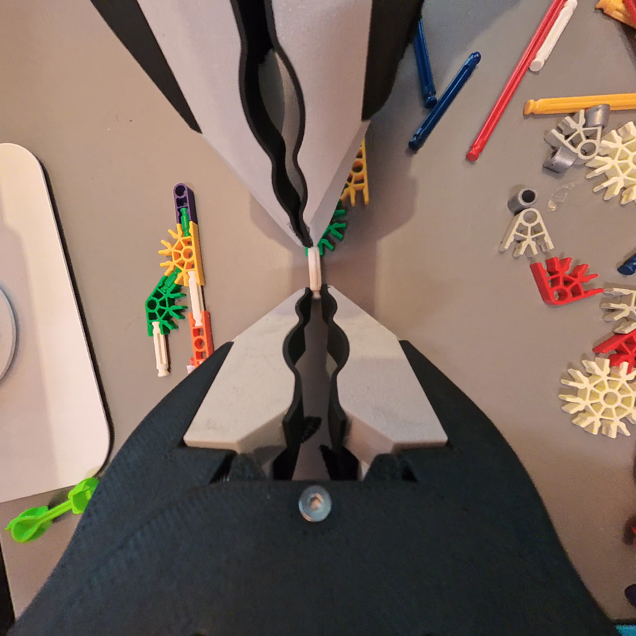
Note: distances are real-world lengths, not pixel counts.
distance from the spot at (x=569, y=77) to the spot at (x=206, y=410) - 9 in
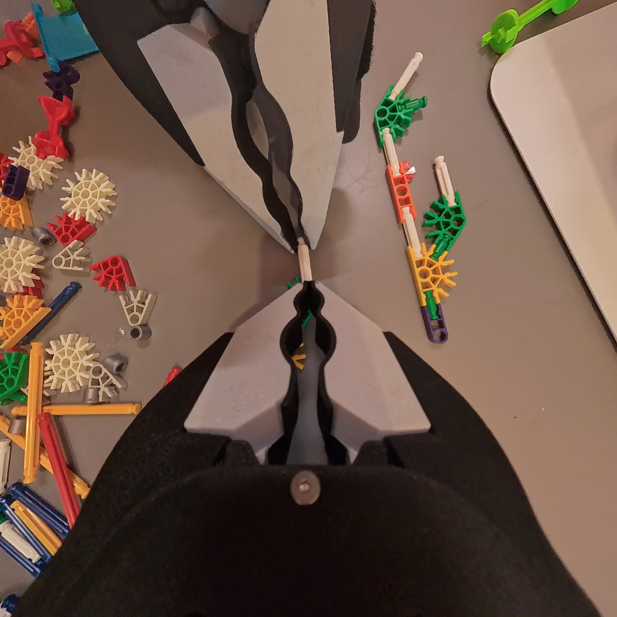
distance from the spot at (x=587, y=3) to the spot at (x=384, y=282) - 9 in
